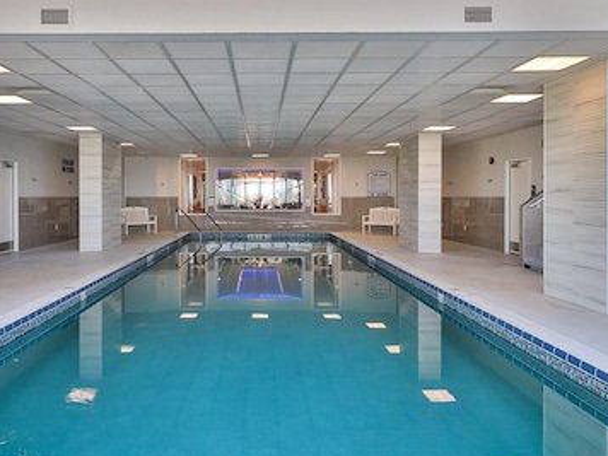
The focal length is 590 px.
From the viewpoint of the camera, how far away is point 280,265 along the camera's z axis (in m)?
11.1

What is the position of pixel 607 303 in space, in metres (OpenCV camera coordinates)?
(2.77, 0.69, 5.82)

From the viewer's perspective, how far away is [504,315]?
18.4 ft

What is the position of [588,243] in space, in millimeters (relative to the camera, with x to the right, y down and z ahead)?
(2744, 144, 6107)

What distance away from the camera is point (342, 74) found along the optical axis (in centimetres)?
614

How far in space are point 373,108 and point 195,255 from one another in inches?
231

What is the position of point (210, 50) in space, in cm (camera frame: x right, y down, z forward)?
(-82, -155, 509)

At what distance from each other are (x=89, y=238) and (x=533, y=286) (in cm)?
814

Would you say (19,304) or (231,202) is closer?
(19,304)

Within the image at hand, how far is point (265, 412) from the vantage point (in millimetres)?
3664

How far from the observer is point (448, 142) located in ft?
47.6

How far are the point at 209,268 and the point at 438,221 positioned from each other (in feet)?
15.0

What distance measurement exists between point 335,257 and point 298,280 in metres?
3.41

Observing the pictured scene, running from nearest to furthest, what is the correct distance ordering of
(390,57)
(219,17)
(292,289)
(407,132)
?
(219,17), (390,57), (292,289), (407,132)

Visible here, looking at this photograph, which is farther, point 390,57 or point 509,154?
point 509,154

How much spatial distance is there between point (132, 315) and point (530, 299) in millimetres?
4266

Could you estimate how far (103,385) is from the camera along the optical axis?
4072 millimetres

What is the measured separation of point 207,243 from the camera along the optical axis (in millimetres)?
15875

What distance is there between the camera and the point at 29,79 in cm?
607

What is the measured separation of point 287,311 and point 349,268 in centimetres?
398

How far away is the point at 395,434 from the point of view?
3.42 meters

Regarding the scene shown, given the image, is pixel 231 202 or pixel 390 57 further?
pixel 231 202

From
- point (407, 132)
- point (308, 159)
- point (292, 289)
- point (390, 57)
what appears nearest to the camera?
point (390, 57)
